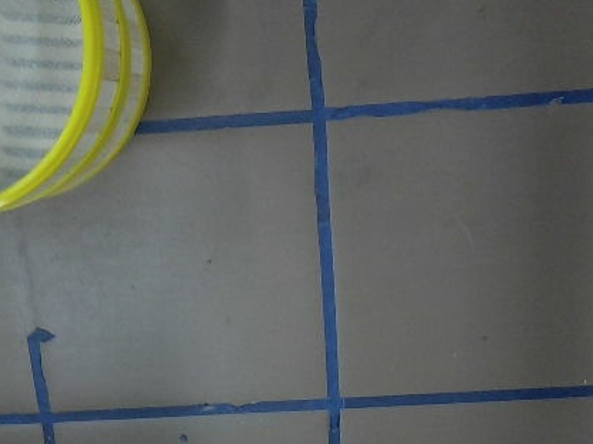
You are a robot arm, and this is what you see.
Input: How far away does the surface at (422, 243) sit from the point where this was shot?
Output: 52.0 centimetres
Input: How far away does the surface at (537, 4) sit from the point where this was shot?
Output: 48.4 centimetres
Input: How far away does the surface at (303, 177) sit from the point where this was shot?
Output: 51.5 centimetres
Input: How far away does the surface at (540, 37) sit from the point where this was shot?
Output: 48.8 centimetres
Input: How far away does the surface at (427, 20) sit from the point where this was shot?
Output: 49.0 centimetres
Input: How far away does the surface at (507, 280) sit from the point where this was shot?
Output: 52.2 centimetres
